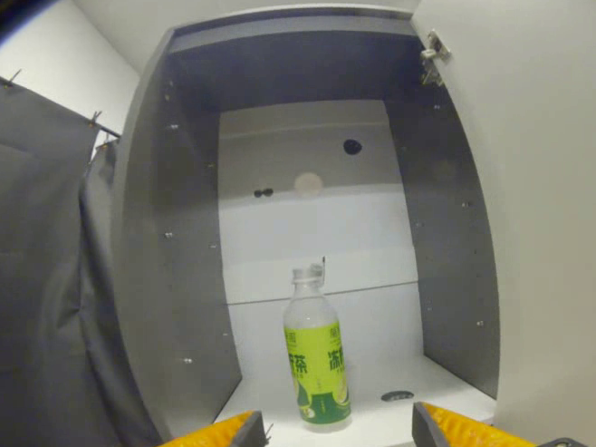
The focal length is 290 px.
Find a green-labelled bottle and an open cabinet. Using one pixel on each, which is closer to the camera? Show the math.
Green-labelled bottle: pixel (316, 350), depth ≈ 29.9 cm
Open cabinet: pixel (187, 228), depth ≈ 36.9 cm
Compare the depths: 29.9 < 36.9
Answer: green-labelled bottle
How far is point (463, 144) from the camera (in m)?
0.31
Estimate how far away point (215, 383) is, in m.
0.37
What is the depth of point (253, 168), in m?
0.54
